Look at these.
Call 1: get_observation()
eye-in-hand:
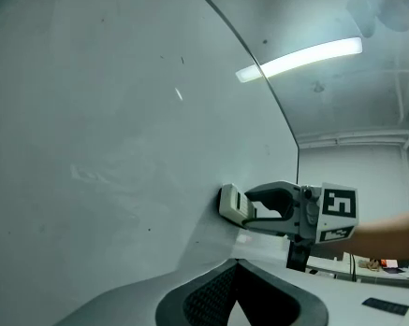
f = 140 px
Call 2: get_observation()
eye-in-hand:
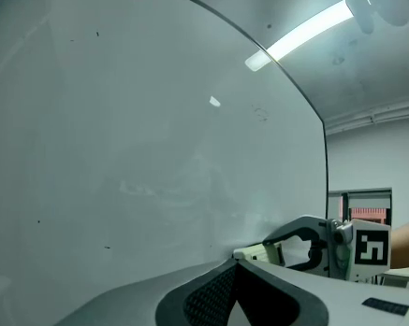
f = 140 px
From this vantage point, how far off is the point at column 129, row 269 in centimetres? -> 12.6
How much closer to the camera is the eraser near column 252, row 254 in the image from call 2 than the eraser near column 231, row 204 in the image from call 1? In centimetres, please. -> 4.6
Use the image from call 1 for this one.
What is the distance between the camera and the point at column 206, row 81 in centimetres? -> 25.3
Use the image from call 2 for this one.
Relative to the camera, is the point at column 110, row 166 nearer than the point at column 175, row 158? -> Yep
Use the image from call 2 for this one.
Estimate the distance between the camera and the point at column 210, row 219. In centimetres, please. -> 18.6
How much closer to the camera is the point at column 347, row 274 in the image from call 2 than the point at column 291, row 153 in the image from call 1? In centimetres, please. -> 52.8
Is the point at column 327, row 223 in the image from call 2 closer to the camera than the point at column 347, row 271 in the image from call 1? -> Yep
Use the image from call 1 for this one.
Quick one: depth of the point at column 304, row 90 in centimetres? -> 168.4
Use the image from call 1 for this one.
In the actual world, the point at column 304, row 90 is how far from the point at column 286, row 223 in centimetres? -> 228.7
